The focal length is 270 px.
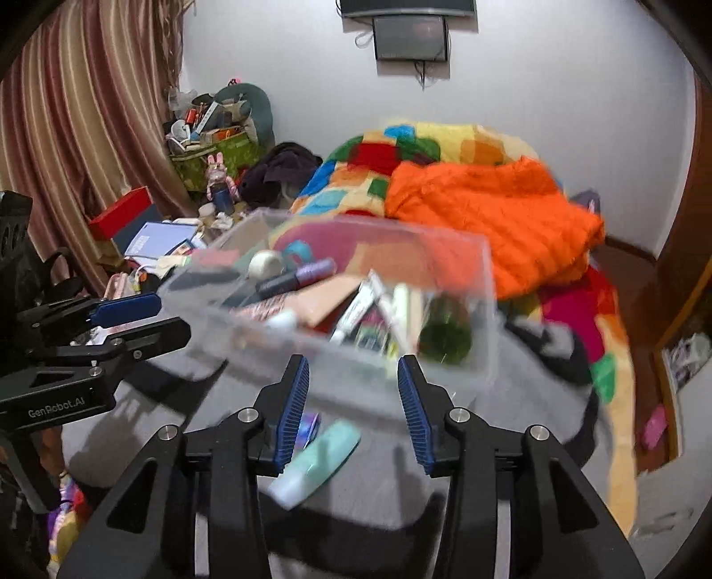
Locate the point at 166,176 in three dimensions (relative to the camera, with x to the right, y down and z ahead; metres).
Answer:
(-1.253, -0.812, 1.439)

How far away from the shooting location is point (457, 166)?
537 mm

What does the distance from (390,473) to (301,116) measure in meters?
1.946

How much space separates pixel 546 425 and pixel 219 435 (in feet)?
0.758

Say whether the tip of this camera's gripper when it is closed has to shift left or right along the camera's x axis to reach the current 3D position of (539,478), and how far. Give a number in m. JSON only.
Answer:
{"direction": "right", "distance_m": 0.047}

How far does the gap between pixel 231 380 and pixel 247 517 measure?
19.9 centimetres

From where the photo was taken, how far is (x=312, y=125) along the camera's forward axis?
1.576 meters

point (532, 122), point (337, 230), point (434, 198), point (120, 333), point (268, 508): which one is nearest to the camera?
point (120, 333)

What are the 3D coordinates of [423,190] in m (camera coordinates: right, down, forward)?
(0.152, -0.218, 0.529)

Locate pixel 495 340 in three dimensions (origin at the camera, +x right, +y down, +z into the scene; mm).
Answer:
(88, 27, 149)

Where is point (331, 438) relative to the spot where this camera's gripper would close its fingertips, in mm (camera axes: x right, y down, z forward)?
(-14, 60, 40)

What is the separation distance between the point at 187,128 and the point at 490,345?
7.176ft

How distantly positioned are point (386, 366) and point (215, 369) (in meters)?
0.170

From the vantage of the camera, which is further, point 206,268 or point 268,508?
point 206,268

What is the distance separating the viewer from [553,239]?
37.0cm

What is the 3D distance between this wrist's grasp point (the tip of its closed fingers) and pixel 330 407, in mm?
88

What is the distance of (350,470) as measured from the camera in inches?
6.29

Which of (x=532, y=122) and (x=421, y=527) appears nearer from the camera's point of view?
(x=421, y=527)

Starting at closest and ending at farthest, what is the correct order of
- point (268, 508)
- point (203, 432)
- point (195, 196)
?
point (203, 432)
point (268, 508)
point (195, 196)

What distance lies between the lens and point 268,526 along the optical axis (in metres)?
0.125

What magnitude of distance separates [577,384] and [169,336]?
0.318 metres

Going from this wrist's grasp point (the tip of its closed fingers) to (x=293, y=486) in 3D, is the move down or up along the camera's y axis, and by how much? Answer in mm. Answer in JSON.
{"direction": "down", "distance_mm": 83}

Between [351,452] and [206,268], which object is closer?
[351,452]

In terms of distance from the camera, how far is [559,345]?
22.3 cm

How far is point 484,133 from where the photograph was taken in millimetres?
675

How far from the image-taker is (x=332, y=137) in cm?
161.5

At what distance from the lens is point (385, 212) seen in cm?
60.7
